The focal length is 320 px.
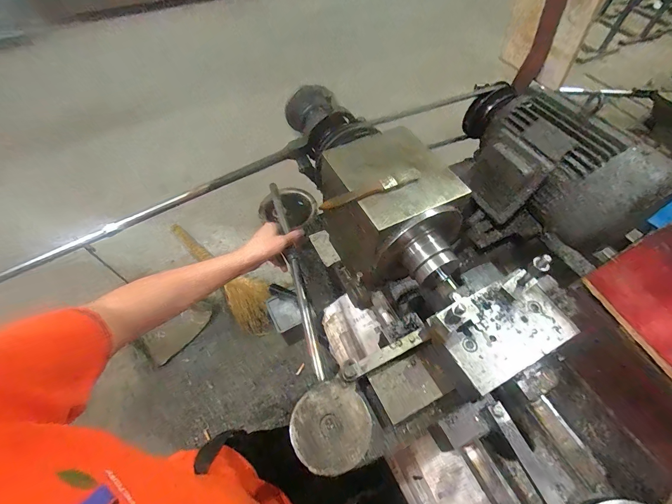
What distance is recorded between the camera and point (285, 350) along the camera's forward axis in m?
1.357

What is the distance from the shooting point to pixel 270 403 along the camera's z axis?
1.231 meters

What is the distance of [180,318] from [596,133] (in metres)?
1.482

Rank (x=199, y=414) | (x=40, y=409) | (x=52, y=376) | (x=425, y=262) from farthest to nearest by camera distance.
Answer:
(x=199, y=414), (x=425, y=262), (x=52, y=376), (x=40, y=409)

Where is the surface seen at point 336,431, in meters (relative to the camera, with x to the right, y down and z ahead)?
(0.000, 0.222, 0.396)

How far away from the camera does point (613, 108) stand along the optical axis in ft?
3.536

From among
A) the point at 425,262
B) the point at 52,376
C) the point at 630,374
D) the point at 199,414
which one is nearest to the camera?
the point at 52,376

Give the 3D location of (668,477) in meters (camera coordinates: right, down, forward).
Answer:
(0.501, 0.341, 0.486)

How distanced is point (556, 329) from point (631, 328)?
0.412 ft

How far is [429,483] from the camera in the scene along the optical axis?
1.621 ft

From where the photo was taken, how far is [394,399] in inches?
16.81

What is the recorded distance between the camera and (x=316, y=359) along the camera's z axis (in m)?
0.460

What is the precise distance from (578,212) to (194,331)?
4.475 ft

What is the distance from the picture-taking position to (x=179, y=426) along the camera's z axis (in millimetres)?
1183

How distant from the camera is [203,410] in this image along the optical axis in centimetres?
122.7

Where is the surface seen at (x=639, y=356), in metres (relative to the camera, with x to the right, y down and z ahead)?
(0.445, 0.153, 0.472)

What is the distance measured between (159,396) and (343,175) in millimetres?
1230

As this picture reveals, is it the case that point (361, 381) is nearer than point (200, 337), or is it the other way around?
point (361, 381)

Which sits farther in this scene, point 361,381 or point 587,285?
point 587,285

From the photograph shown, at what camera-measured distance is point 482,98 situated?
2.271 feet

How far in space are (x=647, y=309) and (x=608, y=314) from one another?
5.4 cm

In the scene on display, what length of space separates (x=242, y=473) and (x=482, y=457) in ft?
1.121

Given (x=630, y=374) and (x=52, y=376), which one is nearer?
(x=52, y=376)
